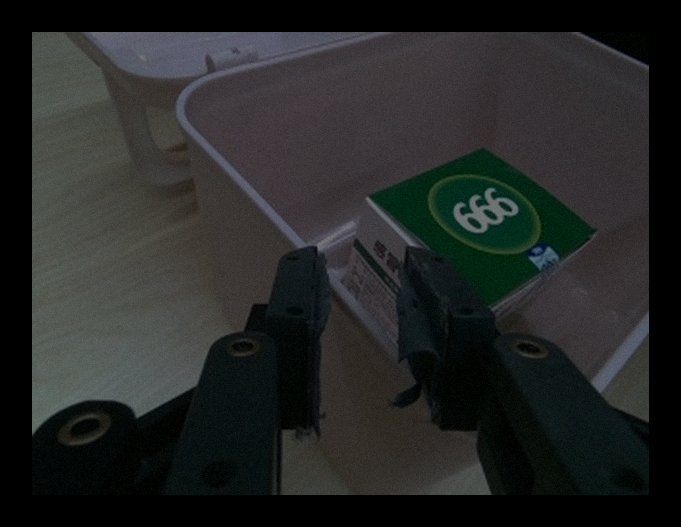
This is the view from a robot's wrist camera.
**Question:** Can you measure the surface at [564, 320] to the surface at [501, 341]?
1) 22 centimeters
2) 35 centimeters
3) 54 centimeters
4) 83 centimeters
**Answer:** 1

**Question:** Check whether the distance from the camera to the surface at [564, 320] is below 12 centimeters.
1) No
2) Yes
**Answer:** 1

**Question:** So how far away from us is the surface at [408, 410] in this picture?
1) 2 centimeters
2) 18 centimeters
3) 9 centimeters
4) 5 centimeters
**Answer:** 3

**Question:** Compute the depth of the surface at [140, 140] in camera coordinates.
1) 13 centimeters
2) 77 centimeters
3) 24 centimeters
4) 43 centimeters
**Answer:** 3

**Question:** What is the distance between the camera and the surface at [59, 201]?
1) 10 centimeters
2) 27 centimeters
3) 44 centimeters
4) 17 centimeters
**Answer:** 2

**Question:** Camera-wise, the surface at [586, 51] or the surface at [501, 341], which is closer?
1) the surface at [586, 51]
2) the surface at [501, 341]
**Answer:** 2

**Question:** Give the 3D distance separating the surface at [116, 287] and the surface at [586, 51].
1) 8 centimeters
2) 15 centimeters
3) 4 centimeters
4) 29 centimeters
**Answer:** 4

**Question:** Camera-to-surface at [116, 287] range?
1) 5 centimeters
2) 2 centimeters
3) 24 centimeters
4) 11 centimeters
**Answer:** 3

